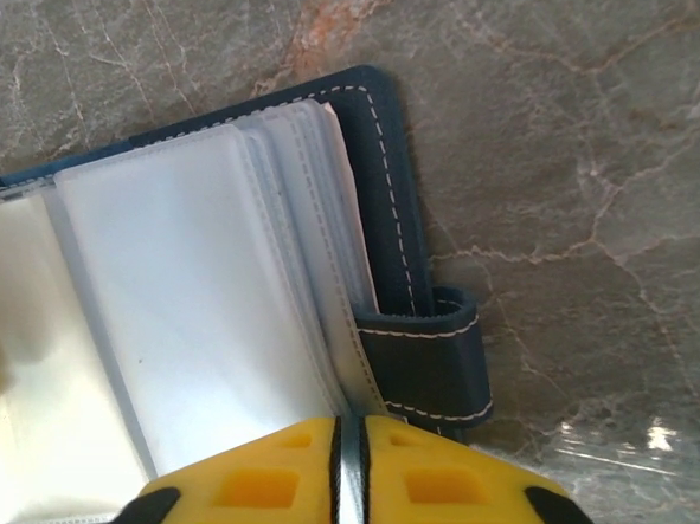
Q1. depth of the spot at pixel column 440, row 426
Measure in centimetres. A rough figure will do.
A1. 8 centimetres, roughly.

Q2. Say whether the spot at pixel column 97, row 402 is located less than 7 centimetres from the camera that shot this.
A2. No.

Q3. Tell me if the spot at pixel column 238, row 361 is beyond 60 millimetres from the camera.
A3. Yes.

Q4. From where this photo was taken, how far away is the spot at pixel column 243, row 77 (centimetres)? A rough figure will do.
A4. Around 9 centimetres.

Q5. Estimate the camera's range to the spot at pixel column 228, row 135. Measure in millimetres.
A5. 79 millimetres from the camera.

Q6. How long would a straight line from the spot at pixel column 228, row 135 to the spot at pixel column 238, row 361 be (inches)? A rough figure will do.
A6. The distance is about 2 inches.

